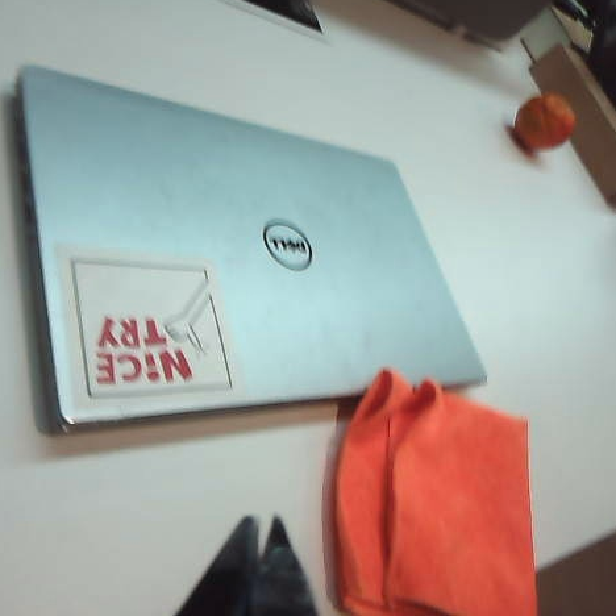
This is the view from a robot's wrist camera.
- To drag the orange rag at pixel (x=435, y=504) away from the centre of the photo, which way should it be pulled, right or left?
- Right.
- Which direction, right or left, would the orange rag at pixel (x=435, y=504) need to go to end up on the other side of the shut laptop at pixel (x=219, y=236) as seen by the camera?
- Left.
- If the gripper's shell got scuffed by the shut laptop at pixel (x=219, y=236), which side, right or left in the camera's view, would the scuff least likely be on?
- Right.
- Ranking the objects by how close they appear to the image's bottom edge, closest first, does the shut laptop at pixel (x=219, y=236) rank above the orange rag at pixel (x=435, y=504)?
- No.
